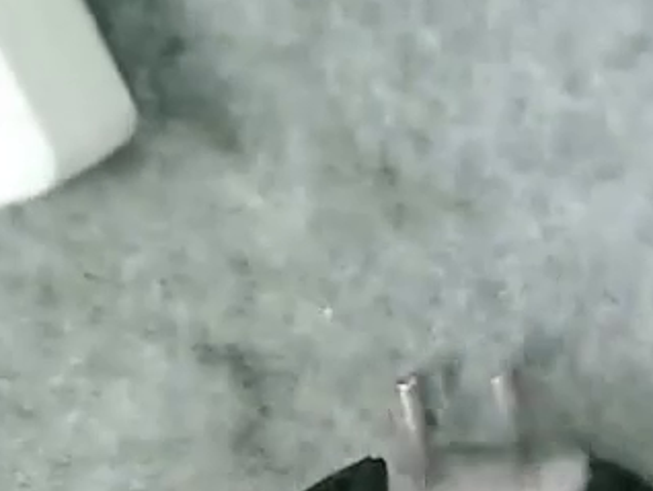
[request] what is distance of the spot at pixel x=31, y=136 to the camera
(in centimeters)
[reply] The camera is 9.8 cm from the spot at pixel x=31, y=136.
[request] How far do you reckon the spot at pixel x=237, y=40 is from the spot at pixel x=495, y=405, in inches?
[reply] Roughly 2.2 in.
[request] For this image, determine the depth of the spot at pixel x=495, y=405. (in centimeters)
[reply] 12.3 cm from the camera.
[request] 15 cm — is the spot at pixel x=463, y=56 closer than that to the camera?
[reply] yes
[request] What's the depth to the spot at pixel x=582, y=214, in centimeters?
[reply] The depth is 10.7 cm.
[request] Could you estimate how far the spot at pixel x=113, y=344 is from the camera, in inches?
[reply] I'd estimate 5.4 in.
